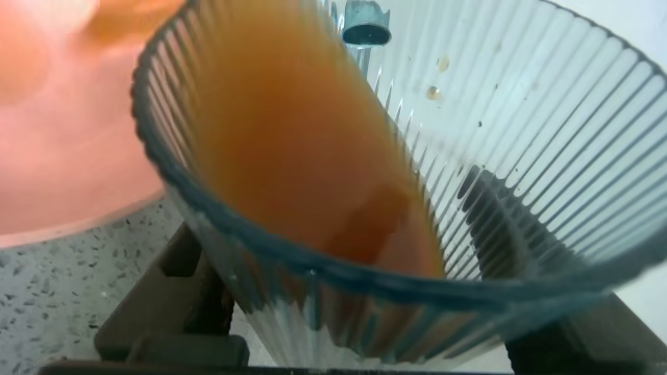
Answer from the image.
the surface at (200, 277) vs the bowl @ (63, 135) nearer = the surface at (200, 277)
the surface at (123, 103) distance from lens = 5in
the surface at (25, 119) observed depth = 5in
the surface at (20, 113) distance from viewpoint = 5in
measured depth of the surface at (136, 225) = 6in
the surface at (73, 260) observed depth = 6in
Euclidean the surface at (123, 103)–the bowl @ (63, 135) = 1in
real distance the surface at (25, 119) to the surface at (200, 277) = 4in
